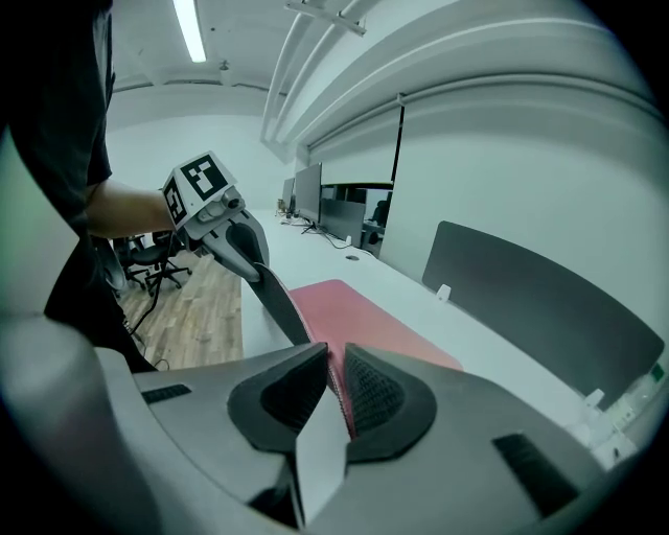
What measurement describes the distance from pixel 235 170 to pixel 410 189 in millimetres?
2999

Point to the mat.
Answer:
[361, 319]

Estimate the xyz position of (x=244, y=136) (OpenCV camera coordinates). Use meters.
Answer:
(-1.677, -2.370, 2.149)

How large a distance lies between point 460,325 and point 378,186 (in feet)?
3.56

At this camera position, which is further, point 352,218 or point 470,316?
point 352,218

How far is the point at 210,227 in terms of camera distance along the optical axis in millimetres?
182

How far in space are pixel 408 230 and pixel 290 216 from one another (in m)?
1.14

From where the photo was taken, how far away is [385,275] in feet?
2.03

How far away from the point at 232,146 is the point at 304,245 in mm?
2917

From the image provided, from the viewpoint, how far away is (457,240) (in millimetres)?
413

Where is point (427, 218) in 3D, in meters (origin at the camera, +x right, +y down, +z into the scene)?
(0.486, -0.253, 0.759)

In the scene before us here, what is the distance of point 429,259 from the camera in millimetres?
509

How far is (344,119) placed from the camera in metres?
1.16

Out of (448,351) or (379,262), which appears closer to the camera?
(448,351)

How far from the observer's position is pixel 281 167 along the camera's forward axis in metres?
2.69

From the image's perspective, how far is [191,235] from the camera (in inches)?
6.30

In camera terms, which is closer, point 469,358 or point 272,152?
point 469,358

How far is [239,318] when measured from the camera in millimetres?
1291
